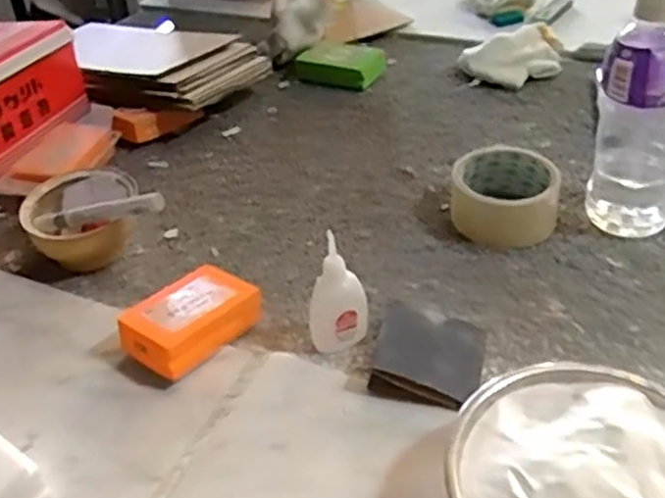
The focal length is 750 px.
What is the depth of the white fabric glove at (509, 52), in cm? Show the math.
Opposite edges: (464, 74), (560, 42)
Physical size ≈ 11.9 cm
Size in the image = √((560 − 464)² + (74 − 42)²) = 101 px
Distance from the camera = focal length × physical size / size in the image = 750 × 11.9 / 101 = 88.4 cm
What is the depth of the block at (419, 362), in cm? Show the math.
Opposite edges: (374, 344), (481, 374)
Physical size ≈ 7.7 cm
Size in the image = √((481 − 374)² + (374 − 344)²) = 111 px
Distance from the camera = focal length × physical size / size in the image = 750 × 7.7 / 111 = 52.0 cm
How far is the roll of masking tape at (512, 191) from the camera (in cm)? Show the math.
Opposite edges: (450, 197), (560, 197)
Physical size ≈ 9.6 cm
Size in the image = 560 − 450 = 110 px
Distance from the camera = focal length × physical size / size in the image = 750 × 9.6 / 110 = 65.5 cm
